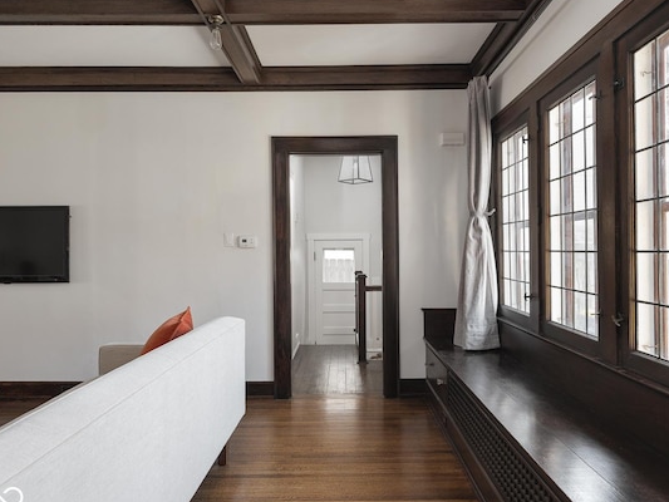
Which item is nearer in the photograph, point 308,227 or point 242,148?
point 242,148

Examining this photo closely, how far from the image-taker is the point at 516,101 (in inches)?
122

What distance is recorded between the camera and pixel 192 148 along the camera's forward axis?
400 centimetres

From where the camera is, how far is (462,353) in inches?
133

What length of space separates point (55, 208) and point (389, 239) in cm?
267

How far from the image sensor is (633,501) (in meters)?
1.37

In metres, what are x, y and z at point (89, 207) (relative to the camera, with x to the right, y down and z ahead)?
(-1.97, -0.35, 4.02)

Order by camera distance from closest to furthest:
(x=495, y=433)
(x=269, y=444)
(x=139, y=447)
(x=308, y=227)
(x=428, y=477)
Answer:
1. (x=139, y=447)
2. (x=495, y=433)
3. (x=428, y=477)
4. (x=269, y=444)
5. (x=308, y=227)

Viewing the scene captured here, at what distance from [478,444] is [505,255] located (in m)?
1.60

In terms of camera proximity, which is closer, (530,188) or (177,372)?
(177,372)

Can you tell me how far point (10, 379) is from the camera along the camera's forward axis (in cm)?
409

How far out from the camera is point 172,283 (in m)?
4.02

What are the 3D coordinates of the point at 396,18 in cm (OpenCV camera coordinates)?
(35, -132, 274)

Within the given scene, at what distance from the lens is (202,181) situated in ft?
13.1

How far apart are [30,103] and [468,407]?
4009 mm

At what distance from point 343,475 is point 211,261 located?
80.6 inches

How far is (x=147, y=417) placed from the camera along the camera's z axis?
157 centimetres

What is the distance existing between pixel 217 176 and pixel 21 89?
5.56 ft

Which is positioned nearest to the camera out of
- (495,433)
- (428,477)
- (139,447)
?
(139,447)

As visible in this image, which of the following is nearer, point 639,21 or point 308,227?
point 639,21

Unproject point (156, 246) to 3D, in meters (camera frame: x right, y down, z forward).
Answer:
(-1.44, -0.04, 4.02)

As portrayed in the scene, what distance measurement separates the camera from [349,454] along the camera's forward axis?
2874mm

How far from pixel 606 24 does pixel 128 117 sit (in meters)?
3.45
